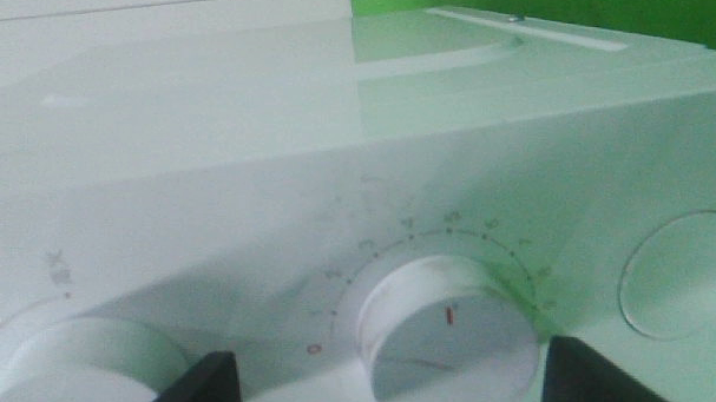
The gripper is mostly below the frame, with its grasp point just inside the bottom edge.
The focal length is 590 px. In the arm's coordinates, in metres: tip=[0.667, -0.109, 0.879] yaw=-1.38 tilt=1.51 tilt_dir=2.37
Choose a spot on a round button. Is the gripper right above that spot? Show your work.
Round button: at (687, 274)
Spot straight below the gripper: (384, 387)
Offset right in the image ≈ -0.023 m (measured in the arm's xy plane; from this camera angle, the point appears right of the landing spot)
Offset up in the image ≈ -0.002 m
Image right, in the arm's axes = (cos(yaw), sin(yaw)) = (cos(-1.38), sin(-1.38)) = (0.190, -0.982)
Image up, in the arm's axes = (-sin(yaw), cos(yaw)) = (0.982, 0.190)
Move = offset right × image right + offset up × image up = -0.023 × (0.190, -0.982) + (-0.002) × (0.982, 0.190) = (-0.006, 0.022) m
Goal = tip + move = (0.667, -0.109) + (-0.006, 0.022) = (0.661, -0.087) m
Length of the move = √((-0.006)² + 0.022²) = 0.023 m
Lined up (within 0.02 m)? 0.023 ≥ 0.02, so no
